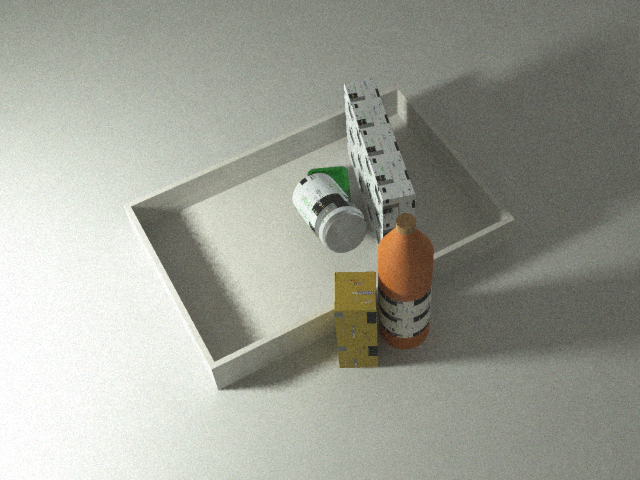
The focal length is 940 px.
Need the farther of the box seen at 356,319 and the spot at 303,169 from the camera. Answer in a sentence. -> I think the spot at 303,169.
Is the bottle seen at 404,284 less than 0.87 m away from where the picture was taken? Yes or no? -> No
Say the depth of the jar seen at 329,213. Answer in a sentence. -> It's 1.6 m away.
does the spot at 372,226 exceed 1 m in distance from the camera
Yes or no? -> Yes
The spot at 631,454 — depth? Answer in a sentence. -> It's 1.5 m away.
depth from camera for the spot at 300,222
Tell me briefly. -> Estimated at 1.8 m.
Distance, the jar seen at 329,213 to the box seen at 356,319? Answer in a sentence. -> I'd say 0.2 m.
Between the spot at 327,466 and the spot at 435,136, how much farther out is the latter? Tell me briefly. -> Something like 0.3 m.
